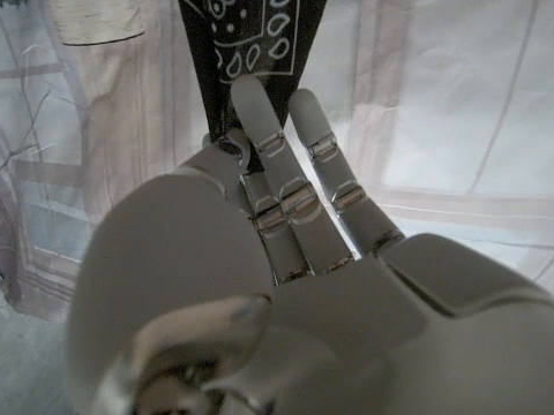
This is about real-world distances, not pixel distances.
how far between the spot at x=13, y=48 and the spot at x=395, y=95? I'd say 0.460 m.
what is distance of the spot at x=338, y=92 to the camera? About 0.221 m.
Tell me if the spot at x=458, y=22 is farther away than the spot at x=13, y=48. nope
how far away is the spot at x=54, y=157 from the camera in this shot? The spot at x=54, y=157 sits about 0.354 m away.
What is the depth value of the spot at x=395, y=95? It's about 0.214 m away.
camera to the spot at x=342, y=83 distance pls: I'd estimate 0.219 m.
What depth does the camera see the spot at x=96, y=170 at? The spot at x=96, y=170 sits about 0.326 m away.
